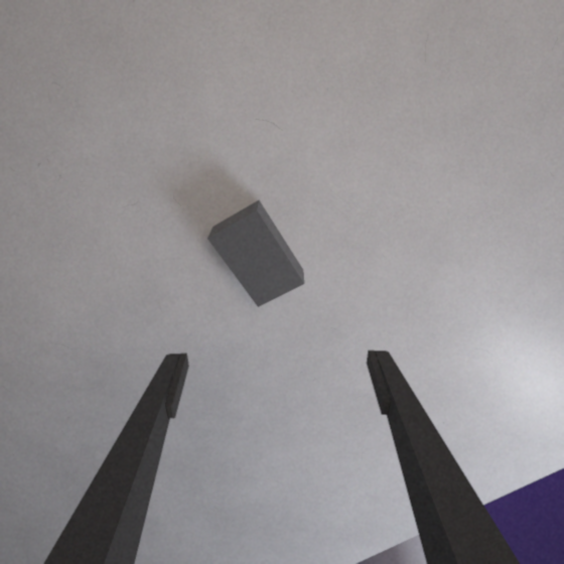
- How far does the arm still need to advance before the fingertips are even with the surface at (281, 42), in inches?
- 3.9 in.
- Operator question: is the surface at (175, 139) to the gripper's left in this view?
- Yes.
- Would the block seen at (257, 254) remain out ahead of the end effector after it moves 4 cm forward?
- Yes.
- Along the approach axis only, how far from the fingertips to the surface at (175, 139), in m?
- 0.099 m.
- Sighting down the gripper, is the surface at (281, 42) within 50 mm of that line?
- No.
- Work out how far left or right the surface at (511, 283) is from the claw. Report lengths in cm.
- Right by 13.5 cm.
